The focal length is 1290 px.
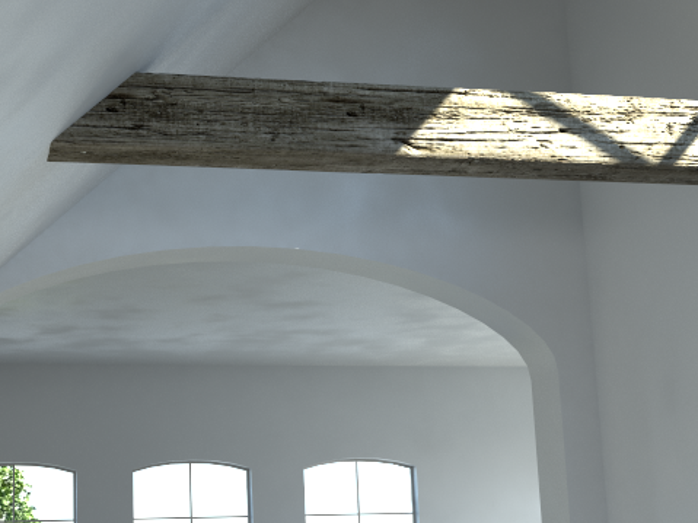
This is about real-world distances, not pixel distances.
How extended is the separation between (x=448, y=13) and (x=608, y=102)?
153 centimetres

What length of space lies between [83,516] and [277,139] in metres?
6.48

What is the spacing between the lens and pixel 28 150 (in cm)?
362

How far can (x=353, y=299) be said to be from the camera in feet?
26.2

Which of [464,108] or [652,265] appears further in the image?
[652,265]

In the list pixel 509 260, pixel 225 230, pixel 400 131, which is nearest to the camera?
pixel 400 131

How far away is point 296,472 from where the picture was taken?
10.3 metres

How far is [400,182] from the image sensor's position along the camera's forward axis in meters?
5.44

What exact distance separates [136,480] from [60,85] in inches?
280

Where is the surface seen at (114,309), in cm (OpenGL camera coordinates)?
(-146, -30, -795)

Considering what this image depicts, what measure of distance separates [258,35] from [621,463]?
2240mm

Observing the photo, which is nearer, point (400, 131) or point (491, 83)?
point (400, 131)

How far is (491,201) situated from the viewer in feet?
18.2

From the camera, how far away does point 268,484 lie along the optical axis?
33.5 feet

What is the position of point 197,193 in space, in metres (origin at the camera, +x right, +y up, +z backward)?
(-0.61, 0.28, -5.17)

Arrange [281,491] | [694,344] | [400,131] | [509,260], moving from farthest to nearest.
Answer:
1. [281,491]
2. [509,260]
3. [694,344]
4. [400,131]

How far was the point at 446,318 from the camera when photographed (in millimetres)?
8757

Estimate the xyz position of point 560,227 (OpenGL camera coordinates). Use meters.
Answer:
(0.89, 0.14, -5.62)

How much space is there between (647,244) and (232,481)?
5.80 m

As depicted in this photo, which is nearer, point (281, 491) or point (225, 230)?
point (225, 230)

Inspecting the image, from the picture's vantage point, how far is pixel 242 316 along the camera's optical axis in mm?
8370

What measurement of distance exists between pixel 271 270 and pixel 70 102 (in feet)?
11.8

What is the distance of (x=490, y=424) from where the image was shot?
1089 centimetres
